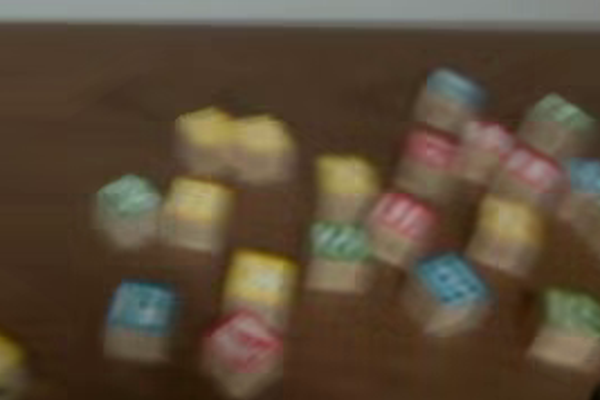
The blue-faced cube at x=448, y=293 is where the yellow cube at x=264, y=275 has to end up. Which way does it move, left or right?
right
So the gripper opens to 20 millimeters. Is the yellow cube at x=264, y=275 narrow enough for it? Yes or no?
No
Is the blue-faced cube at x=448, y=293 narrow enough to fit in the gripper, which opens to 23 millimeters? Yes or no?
No
